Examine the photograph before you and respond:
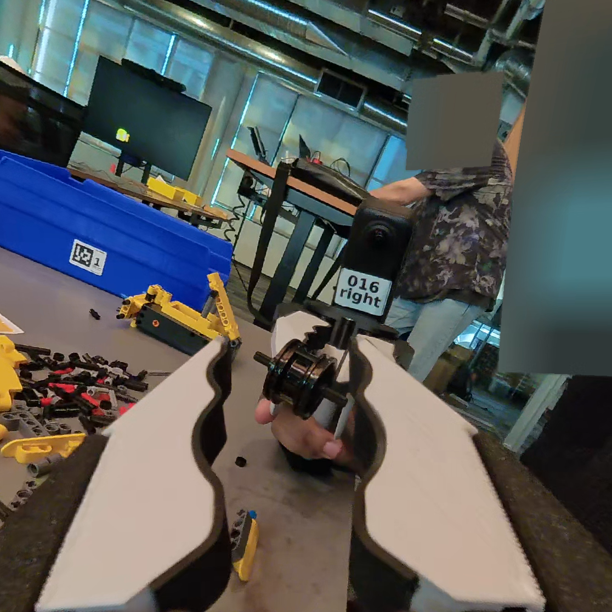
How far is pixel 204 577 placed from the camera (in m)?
0.063

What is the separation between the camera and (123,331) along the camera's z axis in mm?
453

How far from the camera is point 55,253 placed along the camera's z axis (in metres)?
0.549

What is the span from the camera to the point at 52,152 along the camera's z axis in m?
2.132

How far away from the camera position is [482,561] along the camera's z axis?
62 millimetres

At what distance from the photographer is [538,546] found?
65 mm

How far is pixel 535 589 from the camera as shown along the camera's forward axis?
0.058 metres

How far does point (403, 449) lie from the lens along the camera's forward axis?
0.086m

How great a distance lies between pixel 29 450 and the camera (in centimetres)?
21.5

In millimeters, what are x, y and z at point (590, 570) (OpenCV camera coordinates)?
(43, 41, 61)
